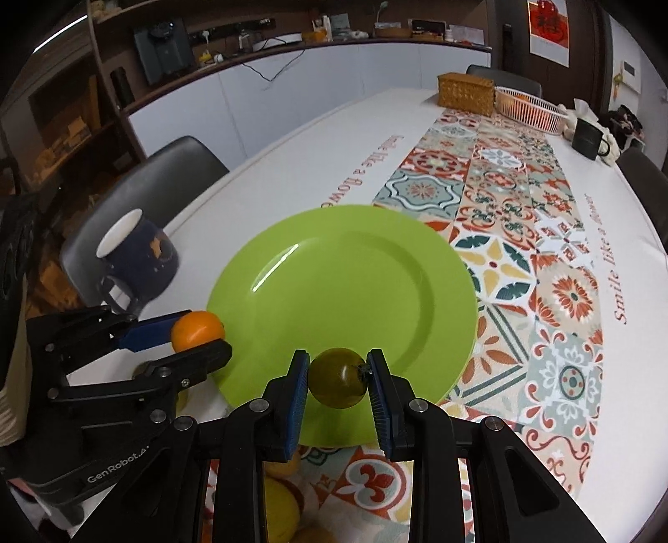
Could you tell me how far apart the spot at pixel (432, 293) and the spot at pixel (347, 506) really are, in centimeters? Best guess: 16.5 cm.
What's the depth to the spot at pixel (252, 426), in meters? Somewhere near 0.067 m.
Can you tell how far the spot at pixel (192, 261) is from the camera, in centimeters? 28.0 cm from the camera.
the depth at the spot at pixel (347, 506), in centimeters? Its depth is about 11.9 cm.
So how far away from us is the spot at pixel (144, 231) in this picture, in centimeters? That's 21.4 cm.
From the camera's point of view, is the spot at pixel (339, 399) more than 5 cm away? Yes.
